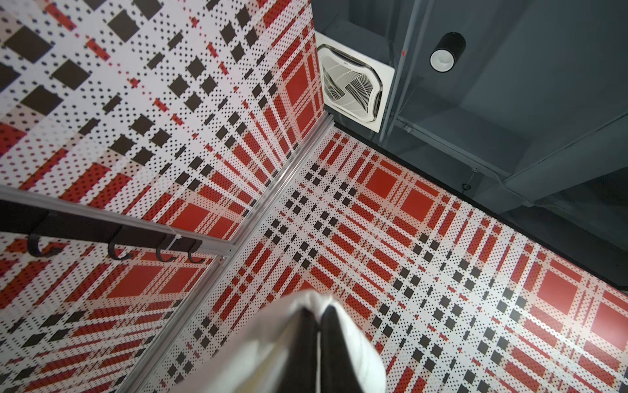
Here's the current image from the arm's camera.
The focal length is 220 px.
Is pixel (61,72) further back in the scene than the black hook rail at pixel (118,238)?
no
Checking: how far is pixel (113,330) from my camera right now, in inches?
17.6 in
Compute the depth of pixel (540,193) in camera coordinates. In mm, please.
2348 mm
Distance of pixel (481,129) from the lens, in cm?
271.4 cm
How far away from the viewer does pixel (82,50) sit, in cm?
21.3 cm
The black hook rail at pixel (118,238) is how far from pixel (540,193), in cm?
334.8 cm
